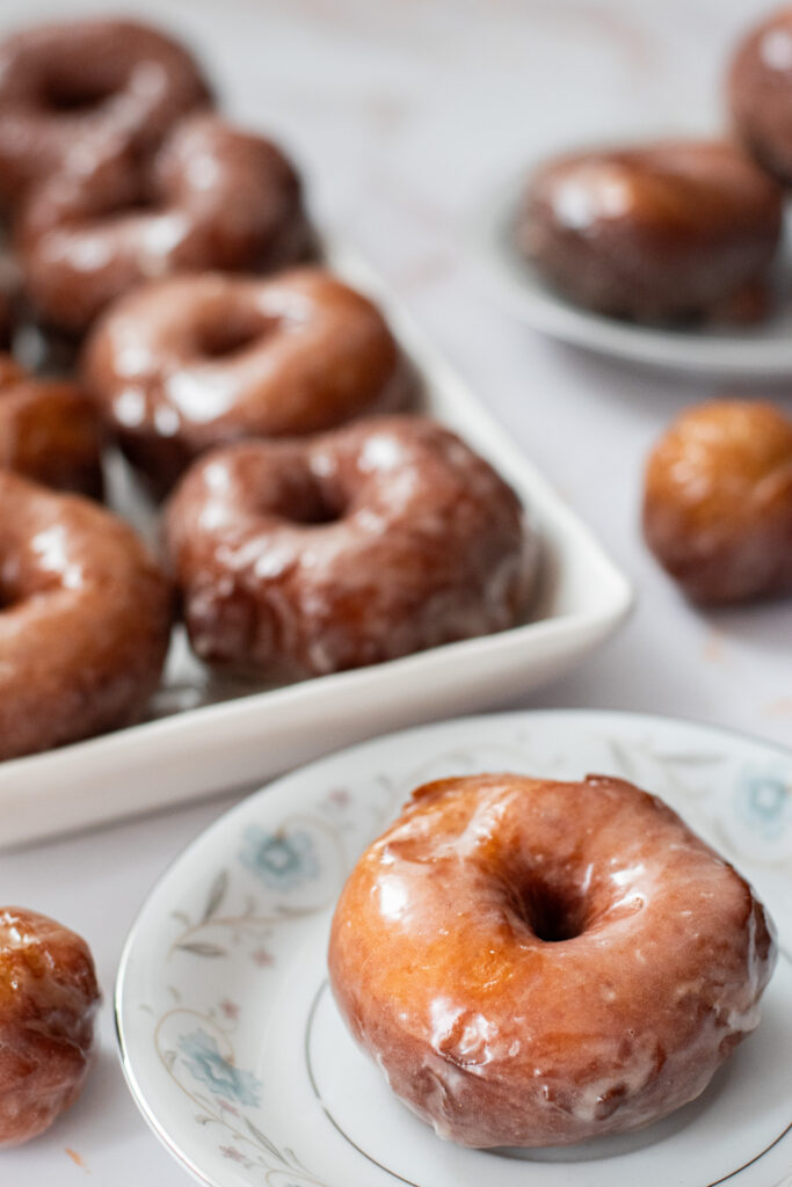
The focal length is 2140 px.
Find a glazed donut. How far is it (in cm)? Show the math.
Location: (546, 960)
Opposite edges: (333, 946), (771, 971)
Apparent size = √((771 − 333)² + (971 − 946)²) = 439 px
Actual size ≈ 8.3 cm
Depth = focal length × actual size / apparent size = 2140 × 8.3 / 439 = 40.5 cm
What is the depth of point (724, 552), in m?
0.560
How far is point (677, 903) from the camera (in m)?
0.407
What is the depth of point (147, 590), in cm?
51.9
